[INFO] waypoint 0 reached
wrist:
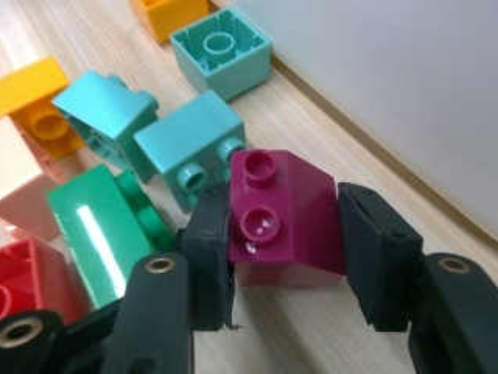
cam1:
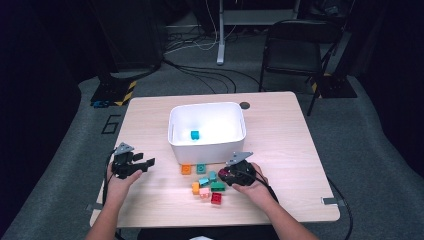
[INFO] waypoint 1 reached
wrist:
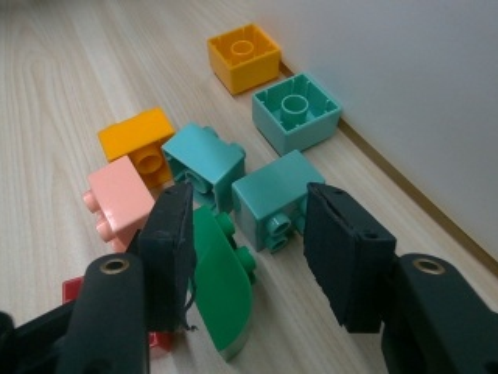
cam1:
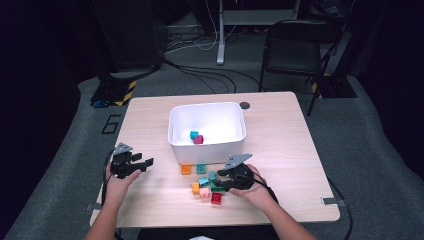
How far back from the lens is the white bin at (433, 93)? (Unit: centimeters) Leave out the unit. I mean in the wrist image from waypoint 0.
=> 9.1
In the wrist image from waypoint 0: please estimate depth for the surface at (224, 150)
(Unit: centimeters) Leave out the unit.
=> 10.9
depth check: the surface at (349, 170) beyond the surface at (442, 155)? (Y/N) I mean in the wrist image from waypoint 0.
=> Y
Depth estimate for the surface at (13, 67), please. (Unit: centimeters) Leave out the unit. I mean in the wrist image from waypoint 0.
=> 17.6
